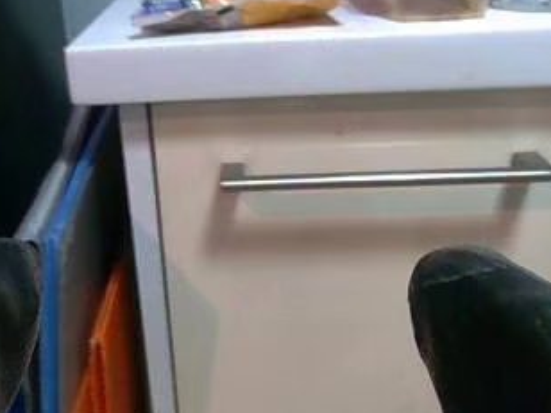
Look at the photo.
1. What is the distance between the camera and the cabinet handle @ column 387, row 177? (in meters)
0.475
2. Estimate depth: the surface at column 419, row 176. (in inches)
18.8
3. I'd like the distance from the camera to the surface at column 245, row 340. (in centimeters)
53.5
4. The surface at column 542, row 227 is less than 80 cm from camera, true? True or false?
True.
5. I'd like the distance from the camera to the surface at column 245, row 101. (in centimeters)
44.7
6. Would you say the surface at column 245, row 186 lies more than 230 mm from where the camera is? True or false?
True.
